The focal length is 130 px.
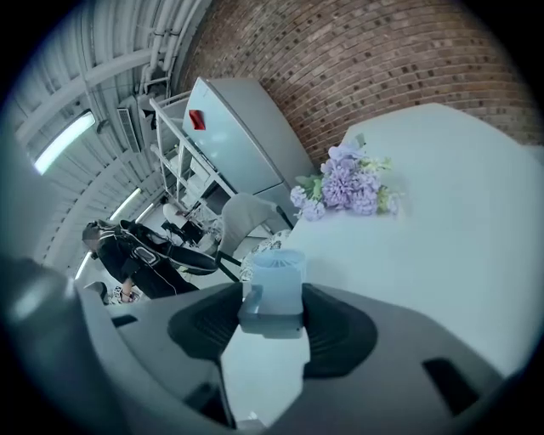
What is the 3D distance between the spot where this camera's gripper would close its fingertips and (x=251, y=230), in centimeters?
88.5

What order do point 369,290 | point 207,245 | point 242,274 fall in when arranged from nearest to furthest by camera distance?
1. point 369,290
2. point 242,274
3. point 207,245

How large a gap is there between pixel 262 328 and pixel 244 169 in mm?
968

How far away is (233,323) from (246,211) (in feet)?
2.865

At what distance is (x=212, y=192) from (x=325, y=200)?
2108mm

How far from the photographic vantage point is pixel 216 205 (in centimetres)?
187.1

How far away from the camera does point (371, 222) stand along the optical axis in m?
0.177

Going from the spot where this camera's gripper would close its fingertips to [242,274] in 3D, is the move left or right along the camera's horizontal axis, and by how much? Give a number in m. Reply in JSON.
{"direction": "left", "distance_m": 0.172}

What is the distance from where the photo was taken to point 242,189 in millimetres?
1120

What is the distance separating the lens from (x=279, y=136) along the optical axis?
86.8 centimetres

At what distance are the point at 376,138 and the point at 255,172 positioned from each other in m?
0.735

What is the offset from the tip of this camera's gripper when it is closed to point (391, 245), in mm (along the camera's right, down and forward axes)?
(166, -20, 27)

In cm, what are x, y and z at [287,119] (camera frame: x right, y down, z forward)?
(14.3, -94.0, 101.2)

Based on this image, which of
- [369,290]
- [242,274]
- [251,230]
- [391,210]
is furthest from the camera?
[251,230]

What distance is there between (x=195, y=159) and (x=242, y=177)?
597 mm

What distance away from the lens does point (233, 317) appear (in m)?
0.082

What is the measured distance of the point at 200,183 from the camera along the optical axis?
5.086 ft

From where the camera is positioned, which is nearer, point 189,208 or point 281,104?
point 281,104

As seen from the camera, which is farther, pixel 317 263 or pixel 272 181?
pixel 272 181

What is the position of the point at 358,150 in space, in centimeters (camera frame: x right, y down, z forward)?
(14.2, -11.5, 17.5)

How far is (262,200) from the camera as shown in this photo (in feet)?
2.769

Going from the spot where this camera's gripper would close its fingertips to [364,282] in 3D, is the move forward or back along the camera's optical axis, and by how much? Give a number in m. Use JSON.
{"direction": "forward", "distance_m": 0.022}

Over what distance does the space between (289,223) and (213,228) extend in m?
2.018

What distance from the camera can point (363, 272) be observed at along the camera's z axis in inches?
5.42

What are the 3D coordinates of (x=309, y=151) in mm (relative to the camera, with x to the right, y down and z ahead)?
(373, -684, 1165)

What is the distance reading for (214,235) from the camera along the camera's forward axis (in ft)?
7.984
